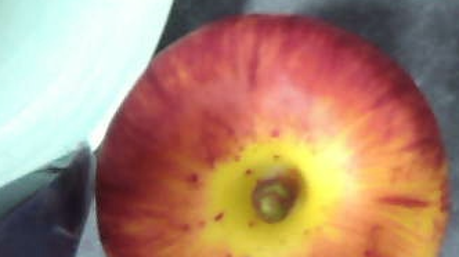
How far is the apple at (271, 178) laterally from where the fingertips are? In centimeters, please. left by 0.7 cm
